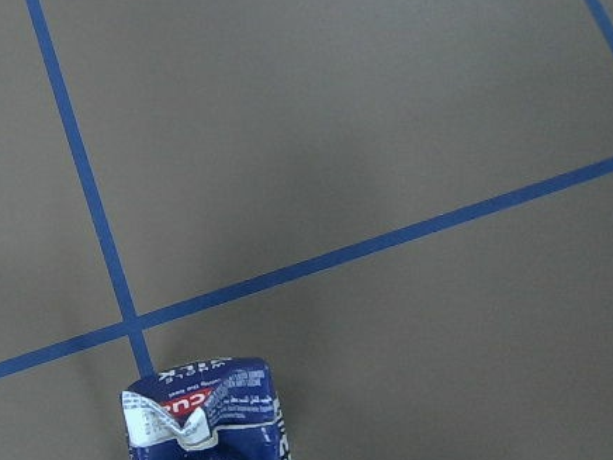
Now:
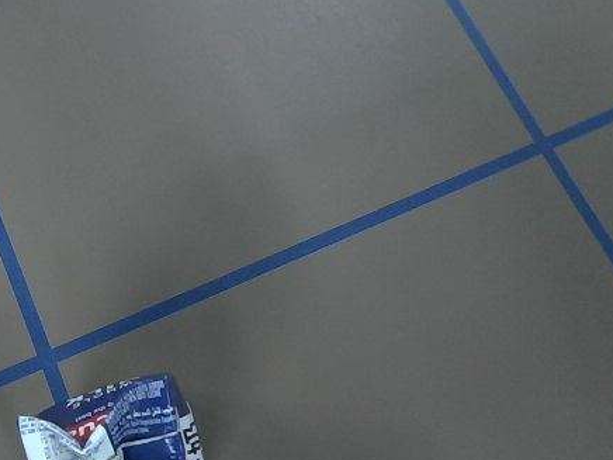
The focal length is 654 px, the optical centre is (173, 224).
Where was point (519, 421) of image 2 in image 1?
[611, 432]
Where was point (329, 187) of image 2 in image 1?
[430, 175]
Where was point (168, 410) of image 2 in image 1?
[266, 399]
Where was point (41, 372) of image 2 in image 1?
[126, 337]
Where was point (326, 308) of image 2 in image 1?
[416, 299]
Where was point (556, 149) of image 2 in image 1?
out of view
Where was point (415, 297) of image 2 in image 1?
[511, 296]
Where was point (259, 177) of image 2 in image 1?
[356, 160]
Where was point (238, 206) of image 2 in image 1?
[332, 188]
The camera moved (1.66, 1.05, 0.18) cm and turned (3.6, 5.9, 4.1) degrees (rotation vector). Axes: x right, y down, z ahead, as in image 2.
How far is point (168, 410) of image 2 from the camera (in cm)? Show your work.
Same point in image 1: (266, 399)
Lens distortion: small
With the camera's turn undone = (266, 399) rotated by (-3.6, -5.9, -4.1) degrees = (213, 437)
Parallax in x = 213 − 168 = 45 px
Pixels from centre = 213 − 173 = 40 px
Depth = (focal length × move right − pixels from centre × move ahead) ÷ parallax = (654 × 1.66 − 40 × 0.18) ÷ 45 = (1085.64 − 7.2) ÷ 45 = 1078.44 ÷ 45 = 24.0 cm
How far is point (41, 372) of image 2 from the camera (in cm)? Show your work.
Same point in image 1: (126, 337)
Lens distortion: small
With the camera's turn undone = (126, 337) rotated by (-3.6, -5.9, -4.1) degrees = (66, 387)
Parallax in x = 66 − 41 = 25 px
Pixels from centre = 66 − 173 = -107 px
Depth = (focal length × move right − pixels from centre × move ahead) ÷ parallax = (654 × 1.66 − (-107) × 0.18) ÷ 25 = (1085.64 − (-19.26)) ÷ 25 = 1104.9 ÷ 25 = 44.2 cm
